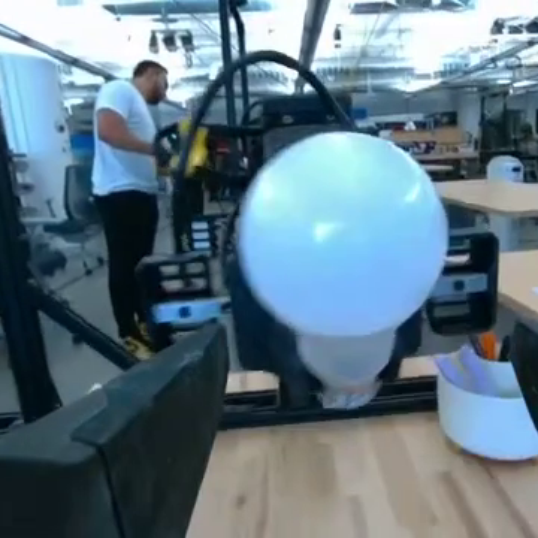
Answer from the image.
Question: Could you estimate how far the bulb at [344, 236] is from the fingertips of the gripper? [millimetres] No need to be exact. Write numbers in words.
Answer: thirty-six millimetres

